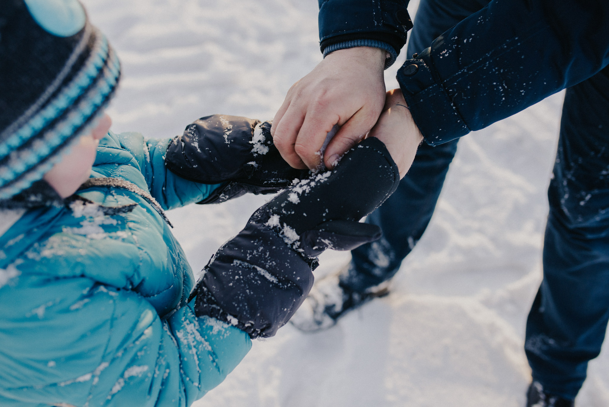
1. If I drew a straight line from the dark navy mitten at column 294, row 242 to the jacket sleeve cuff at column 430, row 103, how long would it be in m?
0.21 m
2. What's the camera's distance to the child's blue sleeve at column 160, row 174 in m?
0.52 m
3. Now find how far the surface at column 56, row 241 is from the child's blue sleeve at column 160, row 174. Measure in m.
0.19 m
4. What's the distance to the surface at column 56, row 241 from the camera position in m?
0.35 m
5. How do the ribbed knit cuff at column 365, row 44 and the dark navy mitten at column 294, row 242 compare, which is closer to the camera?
the dark navy mitten
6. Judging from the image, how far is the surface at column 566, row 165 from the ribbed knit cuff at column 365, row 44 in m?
0.31 m
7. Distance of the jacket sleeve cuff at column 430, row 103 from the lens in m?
0.47 m
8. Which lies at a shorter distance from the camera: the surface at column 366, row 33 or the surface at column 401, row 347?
the surface at column 366, row 33
